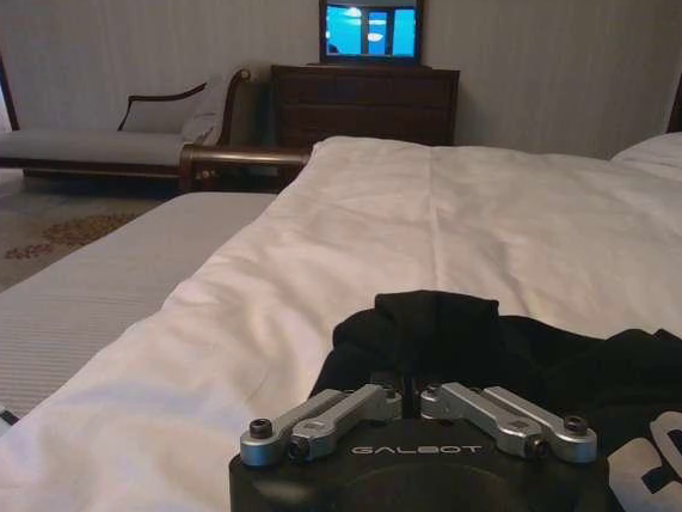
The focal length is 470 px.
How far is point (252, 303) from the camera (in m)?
0.45
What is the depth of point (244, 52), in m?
3.18
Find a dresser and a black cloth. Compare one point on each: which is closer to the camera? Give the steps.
Dresser: at (405, 103), depth ≈ 282.7 cm
Black cloth: at (670, 410), depth ≈ 23.3 cm
Comparison: 23.3 < 282.7
Closer to the camera: black cloth
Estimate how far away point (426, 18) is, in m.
3.06
